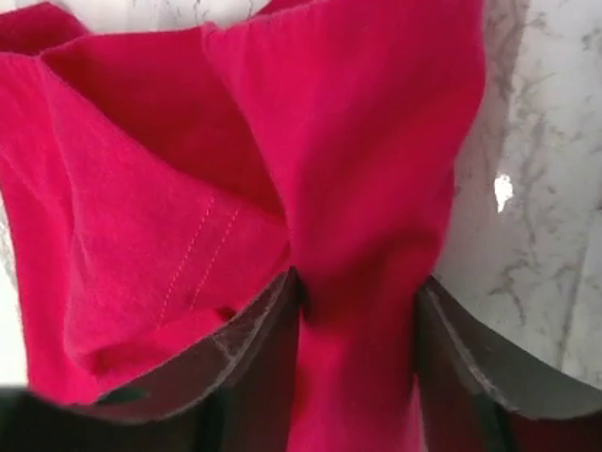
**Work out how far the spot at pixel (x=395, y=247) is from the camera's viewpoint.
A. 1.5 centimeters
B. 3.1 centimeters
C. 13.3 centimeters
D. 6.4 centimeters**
C

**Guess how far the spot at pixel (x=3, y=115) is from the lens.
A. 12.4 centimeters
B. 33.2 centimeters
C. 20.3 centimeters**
C

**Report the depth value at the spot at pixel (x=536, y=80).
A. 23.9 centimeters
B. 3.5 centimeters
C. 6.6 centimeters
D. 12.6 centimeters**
D

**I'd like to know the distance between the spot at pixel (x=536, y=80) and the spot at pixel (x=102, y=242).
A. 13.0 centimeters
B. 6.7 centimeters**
A

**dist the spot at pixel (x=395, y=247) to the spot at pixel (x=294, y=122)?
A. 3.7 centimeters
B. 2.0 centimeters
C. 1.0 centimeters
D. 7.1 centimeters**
A

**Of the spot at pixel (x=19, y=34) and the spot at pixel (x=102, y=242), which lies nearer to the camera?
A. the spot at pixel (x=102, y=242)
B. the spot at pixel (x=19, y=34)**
A

